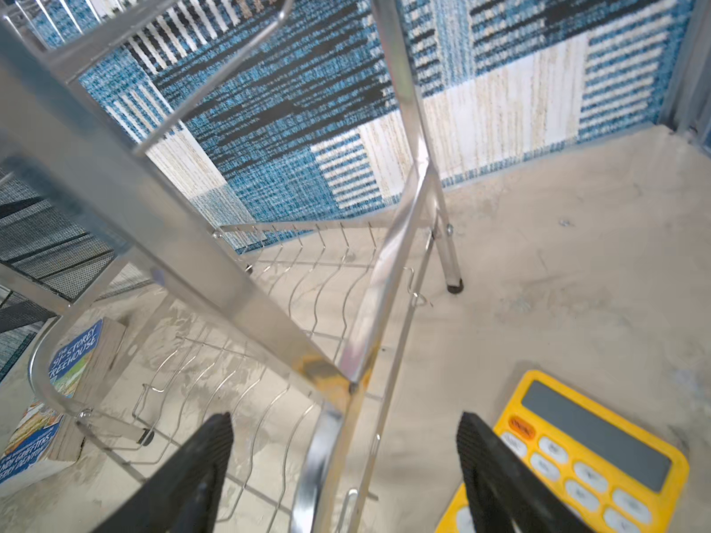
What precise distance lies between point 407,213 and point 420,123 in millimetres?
55

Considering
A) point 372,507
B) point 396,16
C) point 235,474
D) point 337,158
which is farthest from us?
point 337,158

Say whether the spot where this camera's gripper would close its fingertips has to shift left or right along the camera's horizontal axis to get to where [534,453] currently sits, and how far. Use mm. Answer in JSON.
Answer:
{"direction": "right", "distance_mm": 121}

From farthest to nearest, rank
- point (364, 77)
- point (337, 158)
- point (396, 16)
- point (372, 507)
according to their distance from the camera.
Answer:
point (337, 158), point (364, 77), point (372, 507), point (396, 16)

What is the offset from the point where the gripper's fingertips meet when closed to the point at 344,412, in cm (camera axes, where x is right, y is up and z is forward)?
(0.0, -0.4, 2.4)

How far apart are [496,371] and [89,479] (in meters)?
0.464

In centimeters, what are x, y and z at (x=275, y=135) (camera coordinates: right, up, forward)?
(-10.8, 16.4, 39.5)

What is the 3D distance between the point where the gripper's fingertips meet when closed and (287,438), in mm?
225

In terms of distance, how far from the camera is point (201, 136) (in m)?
0.397

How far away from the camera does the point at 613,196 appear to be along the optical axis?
0.310 metres

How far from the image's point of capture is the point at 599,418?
200mm

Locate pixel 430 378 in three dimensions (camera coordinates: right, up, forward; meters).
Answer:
(0.066, -0.093, 0.270)

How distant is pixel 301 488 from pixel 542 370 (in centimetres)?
21.2

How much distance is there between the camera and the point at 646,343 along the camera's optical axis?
0.229m

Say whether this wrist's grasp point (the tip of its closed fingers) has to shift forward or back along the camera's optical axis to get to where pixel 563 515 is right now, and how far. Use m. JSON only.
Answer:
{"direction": "back", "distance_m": 0.034}

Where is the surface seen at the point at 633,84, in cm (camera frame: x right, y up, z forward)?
(31.0, 19.1, 34.6)

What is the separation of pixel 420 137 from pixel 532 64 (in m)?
0.246

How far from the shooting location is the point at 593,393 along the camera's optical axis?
22.3 centimetres

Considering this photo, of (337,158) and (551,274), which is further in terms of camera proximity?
(337,158)

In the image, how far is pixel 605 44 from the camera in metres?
0.321

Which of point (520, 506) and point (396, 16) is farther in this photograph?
point (396, 16)

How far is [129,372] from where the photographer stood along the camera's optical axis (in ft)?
1.405

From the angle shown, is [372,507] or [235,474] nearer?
[372,507]

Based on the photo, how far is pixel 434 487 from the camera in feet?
0.734

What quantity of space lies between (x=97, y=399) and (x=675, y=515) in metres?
0.458

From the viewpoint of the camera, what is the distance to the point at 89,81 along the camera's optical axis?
0.347m

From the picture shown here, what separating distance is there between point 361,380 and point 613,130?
454 mm
